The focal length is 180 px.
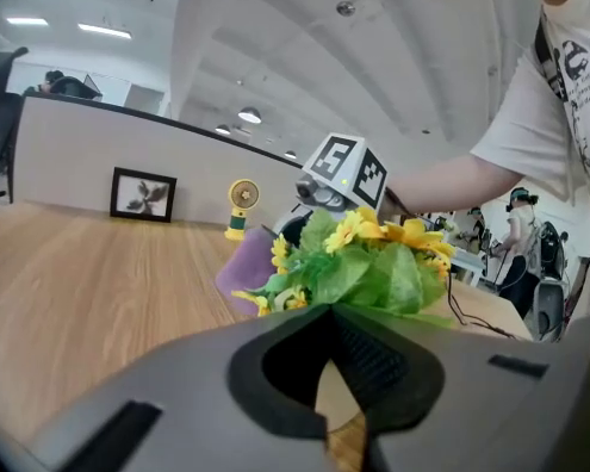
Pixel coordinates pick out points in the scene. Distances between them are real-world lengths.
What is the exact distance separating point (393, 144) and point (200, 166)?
5.89 metres

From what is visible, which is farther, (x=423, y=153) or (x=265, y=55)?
(x=423, y=153)

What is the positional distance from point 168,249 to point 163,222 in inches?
6.26

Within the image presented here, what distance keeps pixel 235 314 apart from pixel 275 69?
15.641 ft

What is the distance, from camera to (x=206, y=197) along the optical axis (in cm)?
48.6

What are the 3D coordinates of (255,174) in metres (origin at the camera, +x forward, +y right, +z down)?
(0.543, -0.126, -0.189)

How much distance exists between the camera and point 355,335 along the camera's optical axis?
83 mm

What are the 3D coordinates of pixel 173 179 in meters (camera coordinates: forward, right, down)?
(0.396, -0.301, -0.129)

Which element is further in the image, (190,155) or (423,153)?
(423,153)

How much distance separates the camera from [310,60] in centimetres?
258.7

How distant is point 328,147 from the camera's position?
7.60 inches

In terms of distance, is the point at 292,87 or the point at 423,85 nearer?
the point at 423,85

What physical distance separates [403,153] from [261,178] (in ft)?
18.58

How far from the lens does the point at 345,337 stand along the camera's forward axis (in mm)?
93

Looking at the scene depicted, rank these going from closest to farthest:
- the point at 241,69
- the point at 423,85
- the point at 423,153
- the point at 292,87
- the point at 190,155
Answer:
the point at 190,155 → the point at 423,85 → the point at 241,69 → the point at 292,87 → the point at 423,153

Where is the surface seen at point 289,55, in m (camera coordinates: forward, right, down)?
(2.571, -0.281, -3.538)

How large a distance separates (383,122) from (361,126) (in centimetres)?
79.4

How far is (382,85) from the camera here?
266.4cm

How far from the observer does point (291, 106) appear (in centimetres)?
446.9

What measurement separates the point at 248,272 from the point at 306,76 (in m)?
4.67

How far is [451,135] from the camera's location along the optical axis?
3.14m

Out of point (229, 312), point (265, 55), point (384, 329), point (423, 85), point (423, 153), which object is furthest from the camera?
point (423, 153)

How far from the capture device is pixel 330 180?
0.576 feet
